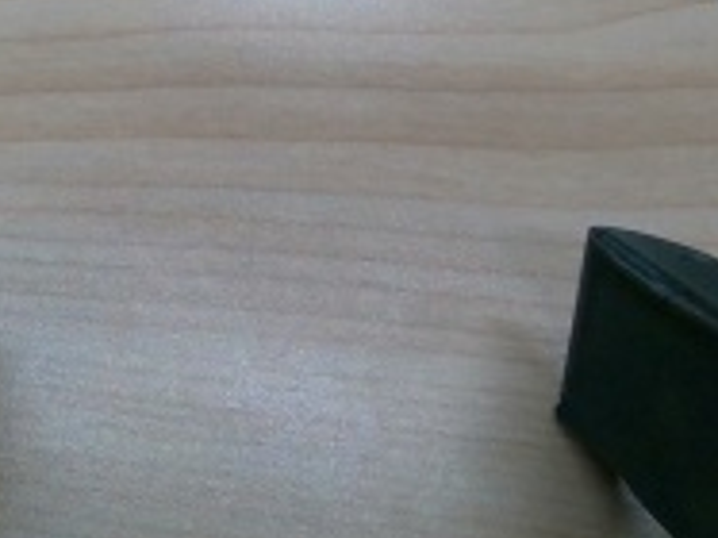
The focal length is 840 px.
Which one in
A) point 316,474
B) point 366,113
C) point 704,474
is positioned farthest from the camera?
point 366,113

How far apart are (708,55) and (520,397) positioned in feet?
0.219

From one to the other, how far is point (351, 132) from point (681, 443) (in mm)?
62

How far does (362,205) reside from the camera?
119mm

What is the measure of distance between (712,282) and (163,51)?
81 millimetres

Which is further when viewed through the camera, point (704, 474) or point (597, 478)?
point (597, 478)

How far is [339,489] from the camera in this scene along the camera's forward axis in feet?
0.332

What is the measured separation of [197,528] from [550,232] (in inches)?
2.44

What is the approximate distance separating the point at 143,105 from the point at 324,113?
2.7 centimetres

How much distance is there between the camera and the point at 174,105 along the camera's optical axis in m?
0.121

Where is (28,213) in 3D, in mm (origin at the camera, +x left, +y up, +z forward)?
(45, 8, 109)

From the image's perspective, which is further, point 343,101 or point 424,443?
point 343,101

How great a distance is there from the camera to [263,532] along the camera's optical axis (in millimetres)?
97

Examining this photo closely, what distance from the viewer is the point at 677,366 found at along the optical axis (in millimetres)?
81

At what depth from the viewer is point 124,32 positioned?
12.5cm

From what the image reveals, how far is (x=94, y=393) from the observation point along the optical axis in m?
0.100

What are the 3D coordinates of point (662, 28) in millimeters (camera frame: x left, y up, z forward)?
(-47, 38, 142)

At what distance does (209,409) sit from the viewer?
4.02 inches

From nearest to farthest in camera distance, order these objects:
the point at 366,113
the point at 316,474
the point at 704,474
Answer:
the point at 704,474 → the point at 316,474 → the point at 366,113

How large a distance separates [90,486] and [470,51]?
0.085 metres

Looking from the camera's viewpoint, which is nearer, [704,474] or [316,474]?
[704,474]

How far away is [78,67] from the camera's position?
0.121 metres

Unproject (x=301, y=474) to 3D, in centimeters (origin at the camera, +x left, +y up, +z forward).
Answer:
(0.7, -2.4, 10.1)
